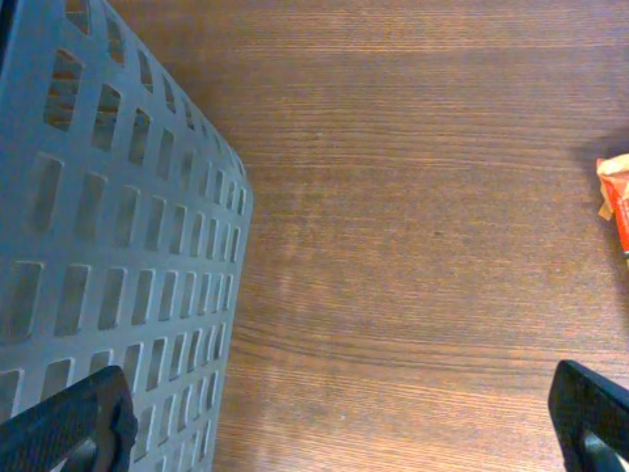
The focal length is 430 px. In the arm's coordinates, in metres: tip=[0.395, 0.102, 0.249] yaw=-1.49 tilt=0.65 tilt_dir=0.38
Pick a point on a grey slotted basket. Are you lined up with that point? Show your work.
Grey slotted basket: pixel (93, 262)
Going straight down, the gripper lands at: (410, 329)
Error right in the image ≈ -0.115 m
Error up in the image ≈ 0.034 m
Image right, in the arm's axes = (cos(yaw), sin(yaw)) = (cos(-1.49), sin(-1.49)) = (0.081, -0.997)
Image up, in the arm's axes = (-sin(yaw), cos(yaw)) = (0.997, 0.081)
Move = error right × image right + error up × image up = -0.115 × (0.081, -0.997) + 0.034 × (0.997, 0.081) = (0.025, 0.117) m
Goal = tip + move = (0.395, 0.102) + (0.025, 0.117) = (0.420, 0.219) m
Length of the move = √(0.025² + 0.117²) = 0.120 m
Lined up (within 0.02 m)? 0.120 ≥ 0.02, so no
